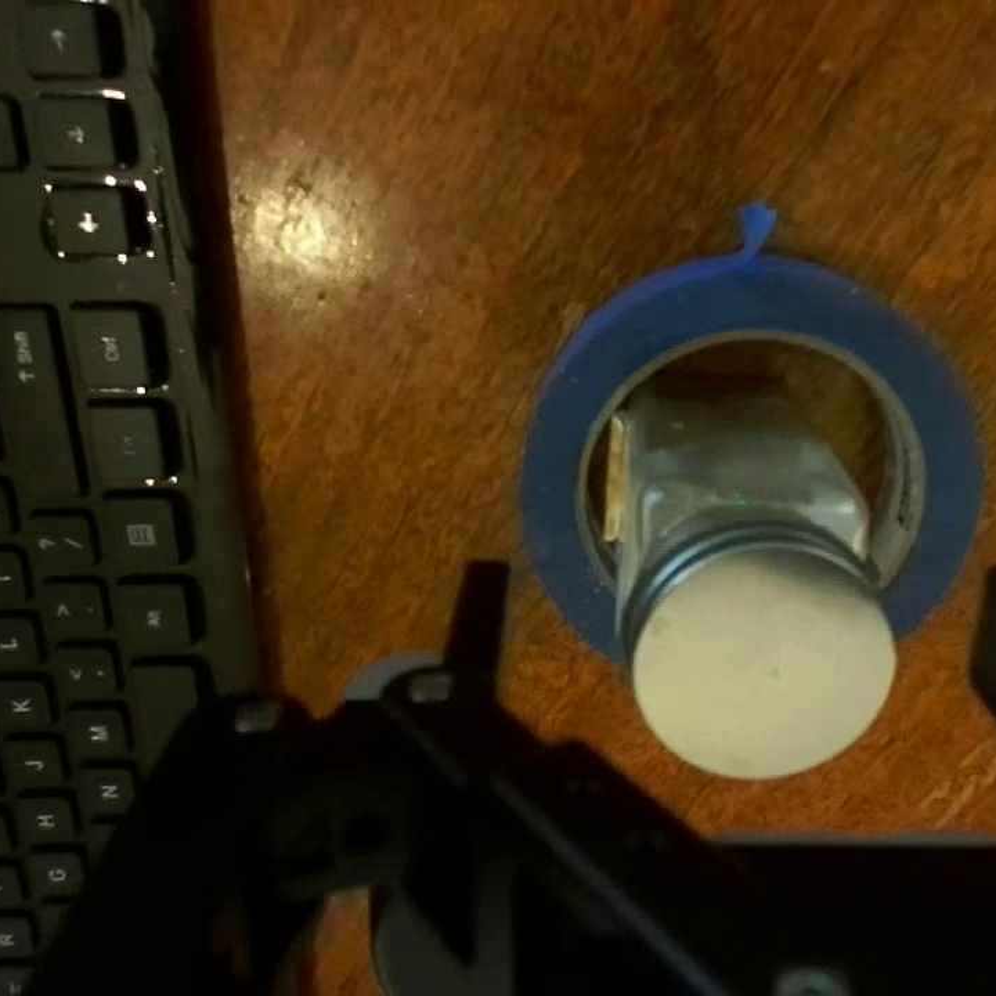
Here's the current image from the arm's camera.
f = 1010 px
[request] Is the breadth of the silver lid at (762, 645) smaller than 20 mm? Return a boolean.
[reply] False
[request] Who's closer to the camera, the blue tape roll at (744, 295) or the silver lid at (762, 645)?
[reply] silver lid
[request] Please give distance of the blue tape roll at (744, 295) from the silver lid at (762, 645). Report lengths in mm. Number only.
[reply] 92
